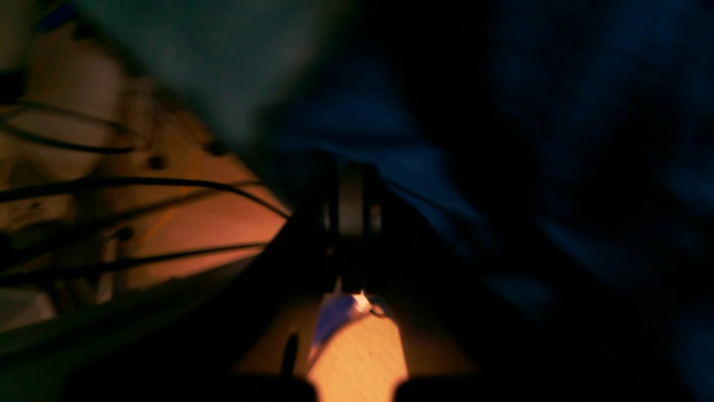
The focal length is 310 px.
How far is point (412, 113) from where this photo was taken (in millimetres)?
139
